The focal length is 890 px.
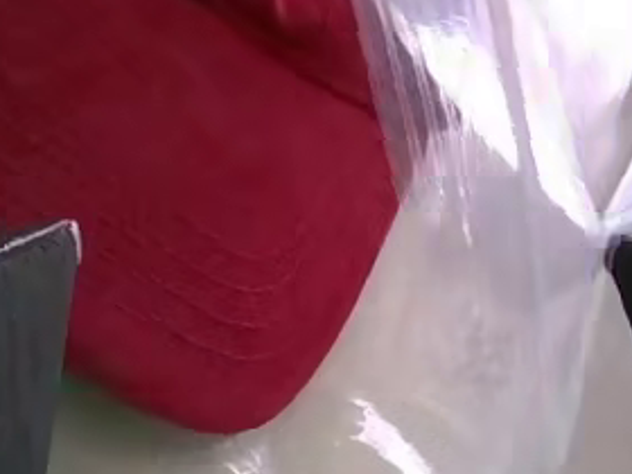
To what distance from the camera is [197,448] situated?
0.177 meters

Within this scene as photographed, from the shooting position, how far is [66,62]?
15.8 centimetres

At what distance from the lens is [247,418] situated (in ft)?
0.565

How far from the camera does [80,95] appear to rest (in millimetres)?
160

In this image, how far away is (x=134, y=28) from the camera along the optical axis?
16.8 cm

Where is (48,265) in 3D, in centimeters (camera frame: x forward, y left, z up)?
(9.2, 2.8, -0.3)

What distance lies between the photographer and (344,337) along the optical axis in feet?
0.699

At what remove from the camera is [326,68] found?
7.71 inches

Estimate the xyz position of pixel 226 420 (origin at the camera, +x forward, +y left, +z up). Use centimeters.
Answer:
(16.9, 1.7, -3.5)

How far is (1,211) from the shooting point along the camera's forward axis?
0.147 m

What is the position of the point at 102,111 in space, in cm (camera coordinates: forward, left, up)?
(16.2, 3.9, 2.3)

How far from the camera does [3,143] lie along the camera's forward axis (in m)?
0.149

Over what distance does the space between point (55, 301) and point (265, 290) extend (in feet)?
0.287
